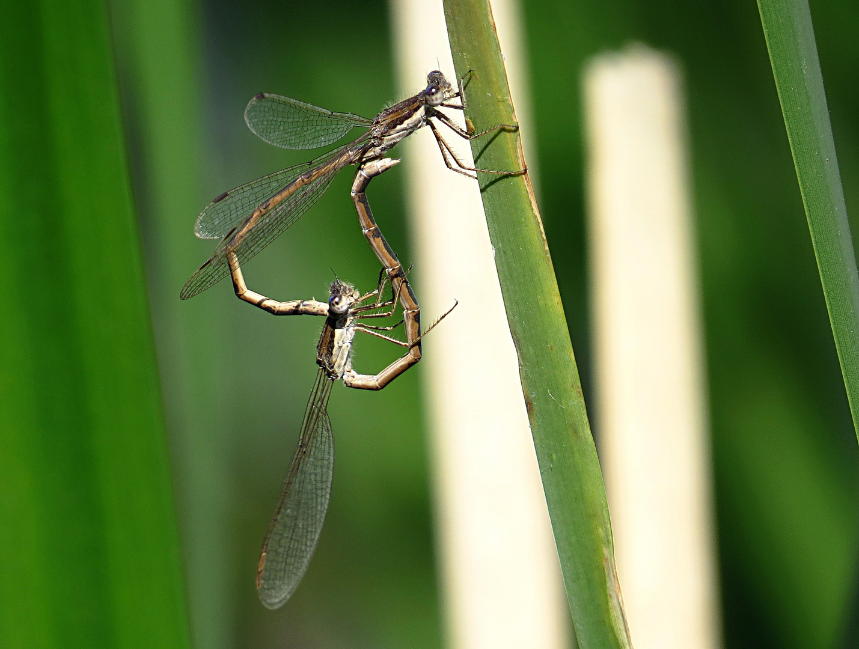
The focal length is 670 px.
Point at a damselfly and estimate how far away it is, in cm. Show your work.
Position in the image: (314, 176)
Endpoints: (180, 294), (461, 86)
Size in pixels = √((461 − 180)² + (294 − 86)²) = 350 px
Real size ≈ 2.9 cm
Distance = focal length × real size / size in pixels = 670 × 2.9 / 350 = 5.6 cm
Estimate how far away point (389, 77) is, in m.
0.078
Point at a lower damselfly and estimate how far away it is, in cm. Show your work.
Position in the image: (318, 434)
Endpoints: (272, 607), (354, 290)
Size in pixels = √((354 − 272)² + (607 − 290)²) = 327 px
Real size ≈ 2.9 cm
Distance = focal length × real size / size in pixels = 670 × 2.9 / 327 = 5.9 cm
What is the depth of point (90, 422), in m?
0.037
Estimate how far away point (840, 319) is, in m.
0.028
